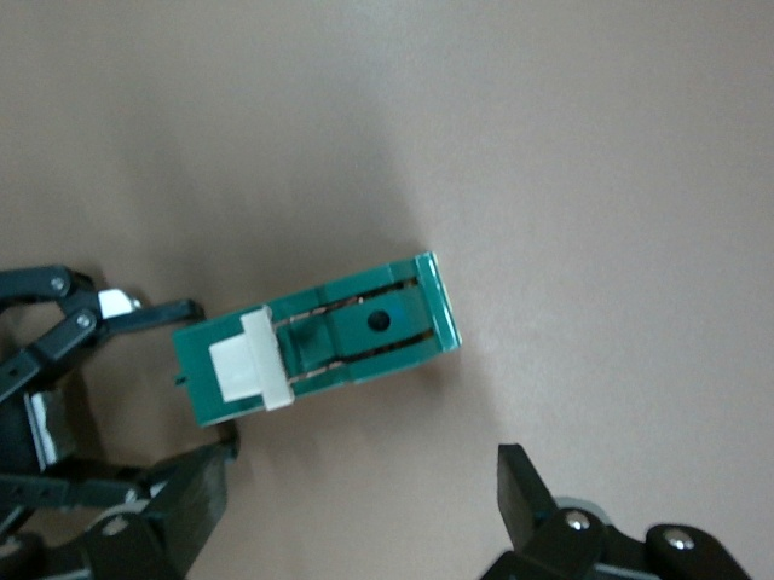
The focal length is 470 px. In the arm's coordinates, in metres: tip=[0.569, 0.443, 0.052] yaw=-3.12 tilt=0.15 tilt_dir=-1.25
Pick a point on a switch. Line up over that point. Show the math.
Switch: at (351, 334)
Spot straight below the gripper: (372, 418)
Error right in the image ~ -0.004 m
Error up in the image ~ 0.044 m
Image right, in the arm's axes = (cos(yaw), sin(yaw)) = (cos(-3.12), sin(-3.12)) = (-1.000, -0.022)
Image up, in the arm's axes = (-sin(yaw), cos(yaw)) = (0.022, -1.000)
Move = error right * image right + error up * image up = -0.004 * (-1.000, -0.022) + 0.044 * (0.022, -1.000) = (0.005, -0.044) m
Goal = tip + move = (0.569, 0.443) + (0.005, -0.044) = (0.574, 0.399) m
Distance to move = sqrt(0.005**2 + (-0.044)**2) = 0.044 m
Lined up to begin with (within 0.02 m)? 0.044 >= 0.02, so no
